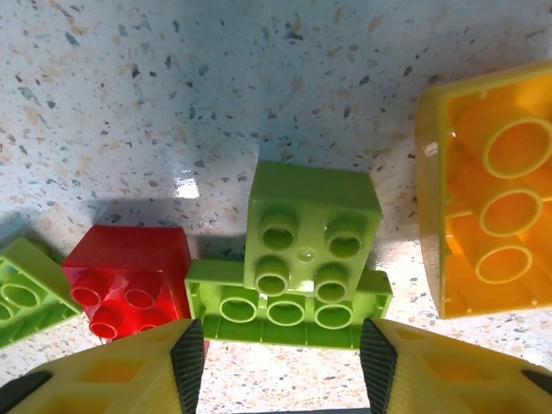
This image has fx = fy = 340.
Sideways move to line up with the orange brick near column 487, row 220, please. (Unit: cm) -> 4.7 centimeters to the right
Q: how far are the fingertips from the square green brick near column 310, row 228 (cm)? -> Approx. 3.3 centimeters
how far is the long green brick near column 289, row 310 in front of gripper along the direction its pointing
(Unit: cm) -> Approx. 2.0 centimeters
The red brick near column 129, row 272, left or right of the fingertips, and how much (cm)? -> 4.3 centimeters to the left
How far should you strafe to line up with the long green brick near column 289, row 310 (cm)? -> 0.3 centimeters to the right
